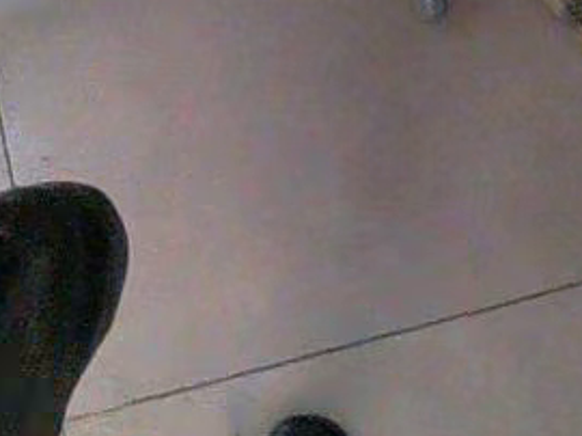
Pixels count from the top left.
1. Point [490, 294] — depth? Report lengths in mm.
642 millimeters.
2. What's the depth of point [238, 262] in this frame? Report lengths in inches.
25.4 inches.
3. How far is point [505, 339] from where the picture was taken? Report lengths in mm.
637 millimeters.
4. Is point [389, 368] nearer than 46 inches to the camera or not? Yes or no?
Yes.
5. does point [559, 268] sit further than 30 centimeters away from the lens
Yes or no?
Yes.
